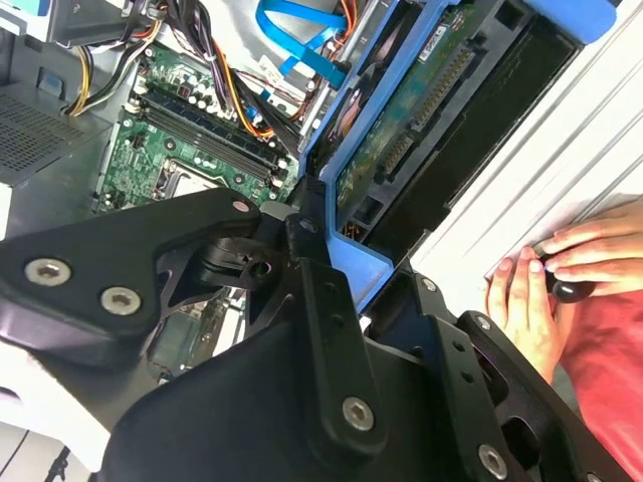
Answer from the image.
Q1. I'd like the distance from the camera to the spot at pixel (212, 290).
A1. 11.3 centimeters

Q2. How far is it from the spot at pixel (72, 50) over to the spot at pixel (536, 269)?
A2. 52.3 centimeters

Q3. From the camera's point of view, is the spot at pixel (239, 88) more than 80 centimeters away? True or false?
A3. False

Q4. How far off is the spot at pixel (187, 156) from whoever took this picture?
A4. 40.3 centimeters

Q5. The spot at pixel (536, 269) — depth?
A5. 44.7 centimeters

